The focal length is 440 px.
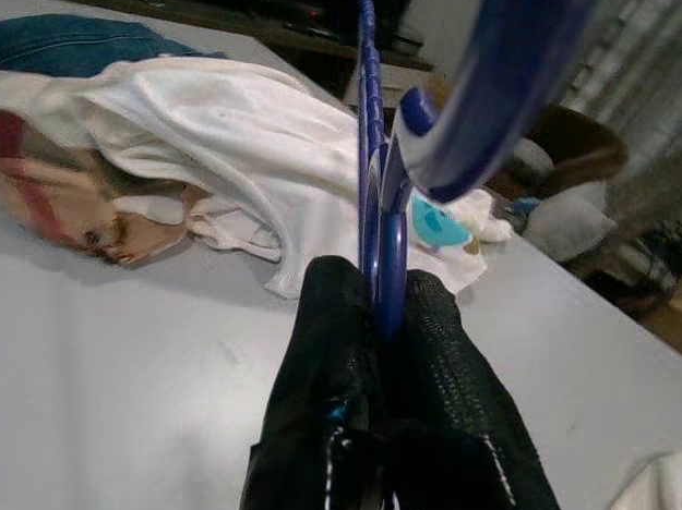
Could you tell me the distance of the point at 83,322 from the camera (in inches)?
10.63

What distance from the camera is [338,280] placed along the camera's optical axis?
78 mm

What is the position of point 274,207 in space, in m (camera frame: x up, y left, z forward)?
(0.039, 0.055, 0.366)

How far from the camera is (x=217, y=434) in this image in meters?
0.248

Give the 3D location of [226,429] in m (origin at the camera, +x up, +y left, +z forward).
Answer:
(-0.100, 0.065, 0.253)

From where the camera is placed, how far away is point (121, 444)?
0.225 metres

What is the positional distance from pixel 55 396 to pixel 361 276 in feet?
0.732

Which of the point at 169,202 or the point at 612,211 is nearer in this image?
the point at 169,202

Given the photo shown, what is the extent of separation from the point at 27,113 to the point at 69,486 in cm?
25.1

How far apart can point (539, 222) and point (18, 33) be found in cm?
115.7

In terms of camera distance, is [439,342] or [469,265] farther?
[469,265]

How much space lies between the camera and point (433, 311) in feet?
0.241

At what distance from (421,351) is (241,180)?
30.9 cm

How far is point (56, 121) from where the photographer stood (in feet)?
1.044

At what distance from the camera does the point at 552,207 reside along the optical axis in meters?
1.206

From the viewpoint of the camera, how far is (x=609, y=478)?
0.338 meters

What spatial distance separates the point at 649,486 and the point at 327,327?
392 millimetres

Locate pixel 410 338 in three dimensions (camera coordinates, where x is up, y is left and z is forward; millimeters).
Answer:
(-13, -11, 70)

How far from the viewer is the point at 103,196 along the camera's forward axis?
1.058 ft

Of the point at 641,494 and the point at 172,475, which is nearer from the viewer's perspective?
the point at 172,475

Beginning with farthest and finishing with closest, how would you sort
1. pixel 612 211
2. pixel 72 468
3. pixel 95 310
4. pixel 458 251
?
1. pixel 612 211
2. pixel 458 251
3. pixel 95 310
4. pixel 72 468

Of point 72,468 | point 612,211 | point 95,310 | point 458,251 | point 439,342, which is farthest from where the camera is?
point 612,211

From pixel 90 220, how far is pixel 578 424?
1.363 ft
